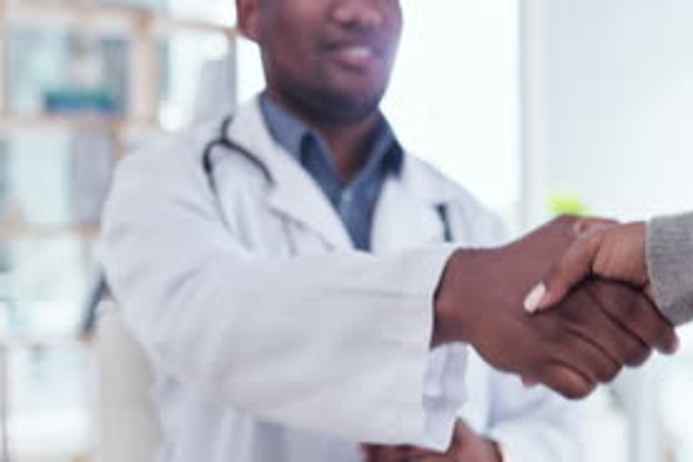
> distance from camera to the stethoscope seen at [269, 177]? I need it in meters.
Roughly 1.44 m.
